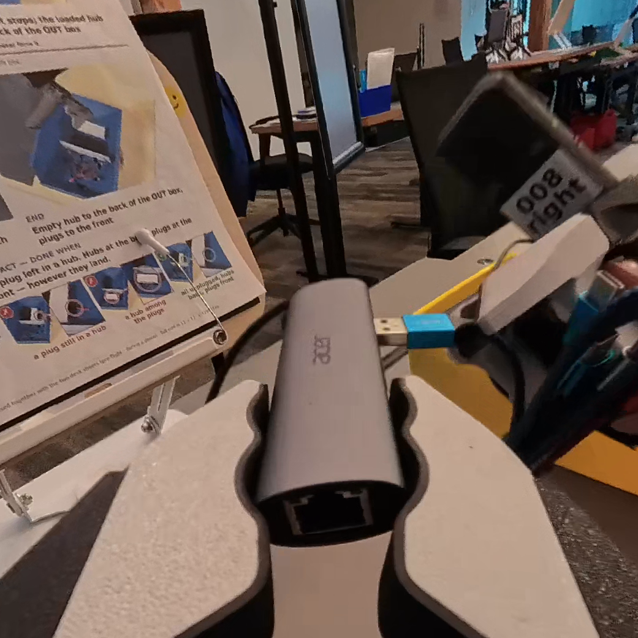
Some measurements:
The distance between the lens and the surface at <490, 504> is 8.1 centimeters.
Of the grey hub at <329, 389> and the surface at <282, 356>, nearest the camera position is the grey hub at <329, 389>.
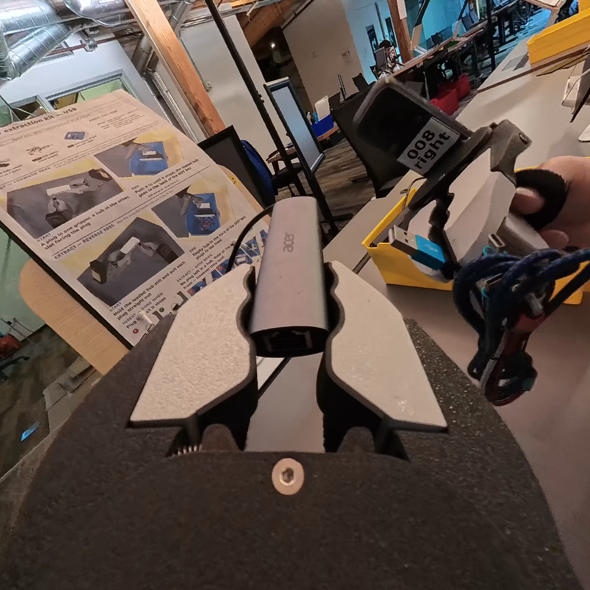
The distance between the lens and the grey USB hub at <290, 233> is 13.2 centimeters.
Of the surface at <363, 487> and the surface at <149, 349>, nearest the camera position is the surface at <363, 487>.
